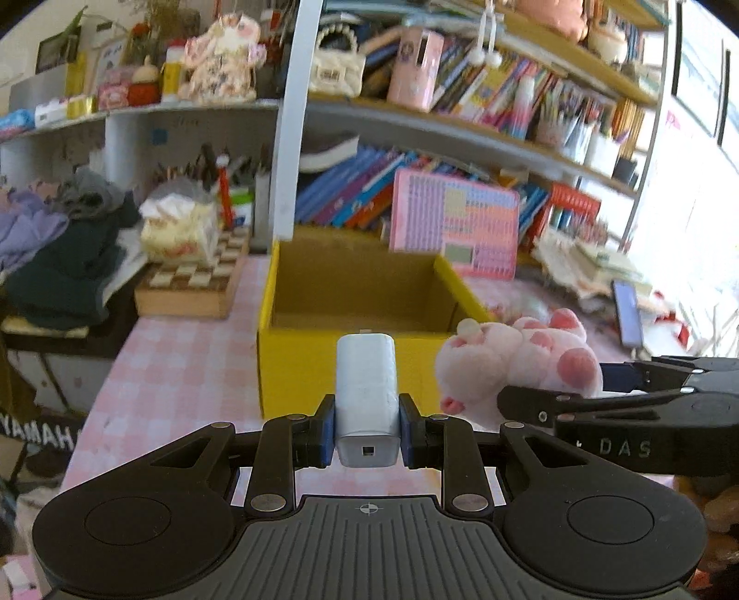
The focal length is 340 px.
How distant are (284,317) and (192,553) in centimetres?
47.5

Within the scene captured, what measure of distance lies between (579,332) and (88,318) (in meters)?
0.554

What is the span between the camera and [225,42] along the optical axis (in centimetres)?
41.6

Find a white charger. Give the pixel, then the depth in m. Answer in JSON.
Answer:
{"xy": [366, 383], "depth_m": 0.134}

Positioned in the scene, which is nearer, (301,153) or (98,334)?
(98,334)

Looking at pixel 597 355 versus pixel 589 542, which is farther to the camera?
pixel 597 355

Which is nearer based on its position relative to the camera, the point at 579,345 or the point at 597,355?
the point at 579,345

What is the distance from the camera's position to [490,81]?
0.611 m

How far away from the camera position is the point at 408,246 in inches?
27.65

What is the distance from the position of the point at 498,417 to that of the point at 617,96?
1.062 m

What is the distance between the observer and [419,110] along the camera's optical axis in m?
0.575

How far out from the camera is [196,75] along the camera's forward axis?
17.06 inches

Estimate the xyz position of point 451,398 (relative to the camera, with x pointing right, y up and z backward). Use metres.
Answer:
(0.048, -0.047, -0.199)

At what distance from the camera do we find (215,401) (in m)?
0.344

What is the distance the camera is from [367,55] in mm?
540

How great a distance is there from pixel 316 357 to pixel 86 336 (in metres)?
0.360

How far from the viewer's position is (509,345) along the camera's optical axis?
180 millimetres

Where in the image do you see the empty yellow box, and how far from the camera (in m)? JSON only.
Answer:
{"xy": [295, 369], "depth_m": 0.305}

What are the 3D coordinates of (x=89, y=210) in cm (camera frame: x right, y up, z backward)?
(-48.3, 18.6, -42.4)
